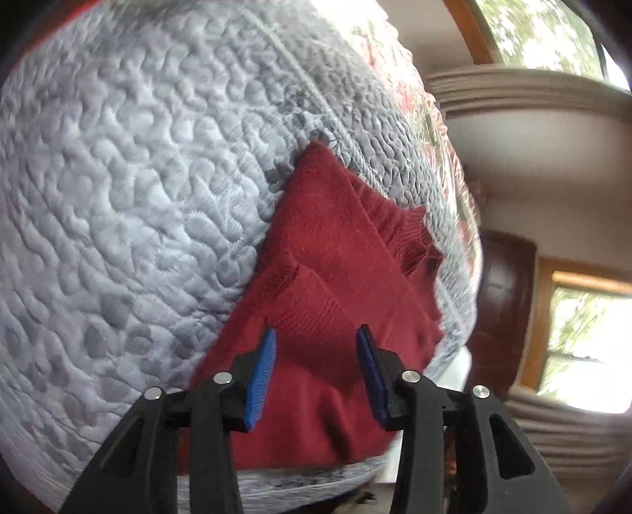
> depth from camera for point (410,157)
32.6 cm
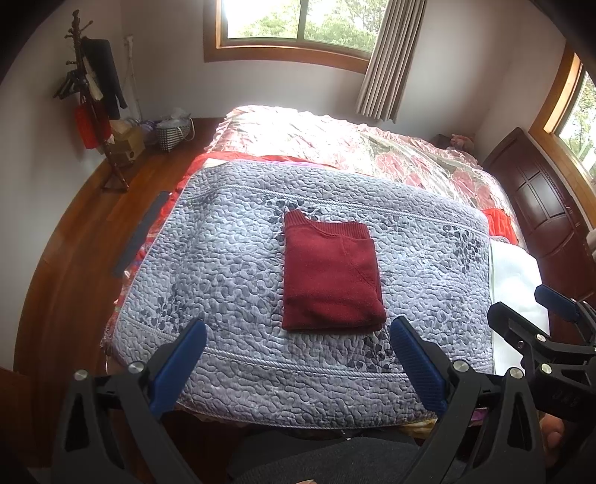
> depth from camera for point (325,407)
43.5 cm
